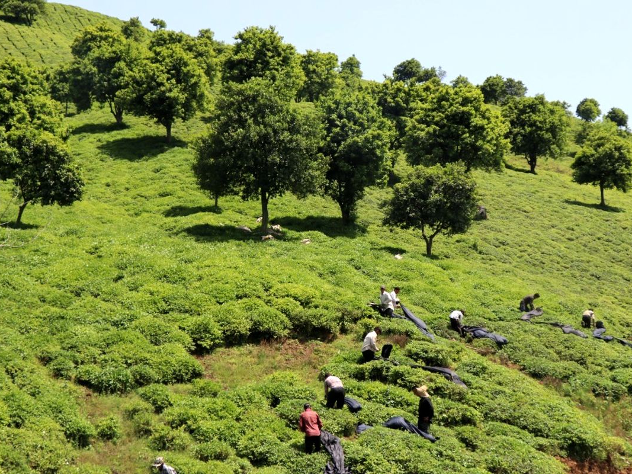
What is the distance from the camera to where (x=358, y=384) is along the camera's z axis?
22.1m

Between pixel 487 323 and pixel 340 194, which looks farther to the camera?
pixel 340 194

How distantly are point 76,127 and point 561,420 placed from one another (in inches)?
2988

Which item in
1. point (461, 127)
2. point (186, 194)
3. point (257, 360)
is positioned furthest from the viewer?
point (461, 127)

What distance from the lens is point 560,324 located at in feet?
110

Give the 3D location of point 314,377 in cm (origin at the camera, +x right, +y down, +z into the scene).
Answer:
(-8, 625, 2321)

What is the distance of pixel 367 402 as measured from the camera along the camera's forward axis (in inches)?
821

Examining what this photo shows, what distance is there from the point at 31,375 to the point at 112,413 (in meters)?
3.32

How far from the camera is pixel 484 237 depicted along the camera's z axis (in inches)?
2255

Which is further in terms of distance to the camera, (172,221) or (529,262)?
(529,262)

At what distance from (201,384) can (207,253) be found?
14114mm

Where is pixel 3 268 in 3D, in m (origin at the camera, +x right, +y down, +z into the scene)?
(-16.88, 1.68, 27.66)

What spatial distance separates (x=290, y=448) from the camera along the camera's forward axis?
56.8 ft

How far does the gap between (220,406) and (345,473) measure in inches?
220

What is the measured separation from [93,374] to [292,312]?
10408 mm

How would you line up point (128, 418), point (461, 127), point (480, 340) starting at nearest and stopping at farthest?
point (128, 418)
point (480, 340)
point (461, 127)

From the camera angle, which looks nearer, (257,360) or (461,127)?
(257,360)

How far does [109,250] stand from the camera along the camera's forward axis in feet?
107

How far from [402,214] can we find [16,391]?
114ft

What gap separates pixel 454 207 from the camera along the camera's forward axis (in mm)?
45637

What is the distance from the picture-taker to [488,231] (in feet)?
195

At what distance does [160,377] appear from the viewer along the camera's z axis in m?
21.0

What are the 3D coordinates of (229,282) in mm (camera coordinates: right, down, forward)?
(-4887, 2559, 29249)
